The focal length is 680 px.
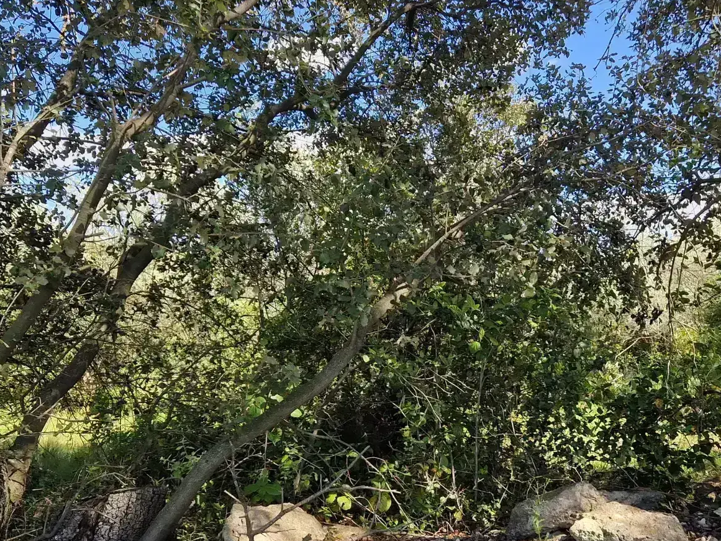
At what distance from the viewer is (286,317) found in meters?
3.86

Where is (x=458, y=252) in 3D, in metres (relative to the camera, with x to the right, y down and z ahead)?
(0.50, -0.09, 3.43)

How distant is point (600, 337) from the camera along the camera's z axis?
383 cm

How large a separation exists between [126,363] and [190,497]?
2.93 feet

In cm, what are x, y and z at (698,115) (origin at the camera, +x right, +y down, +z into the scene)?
(176, -80, 347)

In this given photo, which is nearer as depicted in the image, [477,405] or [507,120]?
[477,405]

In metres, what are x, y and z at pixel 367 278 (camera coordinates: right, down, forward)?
(0.04, 0.04, 3.24)

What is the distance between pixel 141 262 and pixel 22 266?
2.00ft

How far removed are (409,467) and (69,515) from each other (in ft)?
5.76

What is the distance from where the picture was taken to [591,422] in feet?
12.3

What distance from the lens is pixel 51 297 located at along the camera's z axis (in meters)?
3.49

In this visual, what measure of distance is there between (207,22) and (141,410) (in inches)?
84.2

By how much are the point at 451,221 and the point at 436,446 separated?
4.00 ft

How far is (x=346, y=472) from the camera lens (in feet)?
11.9

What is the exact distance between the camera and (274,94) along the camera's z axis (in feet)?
13.2

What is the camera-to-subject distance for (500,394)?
12.3 feet

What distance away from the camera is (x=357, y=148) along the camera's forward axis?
159 inches

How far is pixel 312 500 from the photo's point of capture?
3.64 metres

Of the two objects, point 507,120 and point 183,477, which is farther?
point 507,120

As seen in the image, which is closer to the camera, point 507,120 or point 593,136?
point 593,136

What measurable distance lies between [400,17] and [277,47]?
1392 mm
